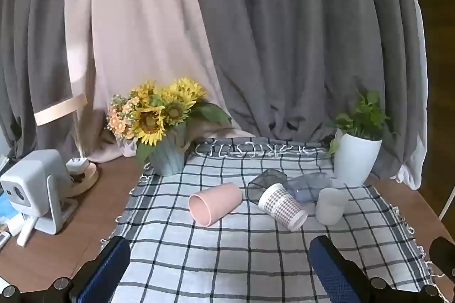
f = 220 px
Tell me which is smaller in real life, the white cup @ (329,209) or the white plant pot @ (355,156).

white cup

Is the patterned paper cup @ (276,201) skinnier than 0.09 metres? Return a boolean.

True

Quick one: in the image, is the pink cup @ (215,202) right of the white cup @ (329,209) or left of it?

left

Toward the patterned paper cup @ (276,201), does the checked cloth @ (232,294) need to move up or down in the image?

up

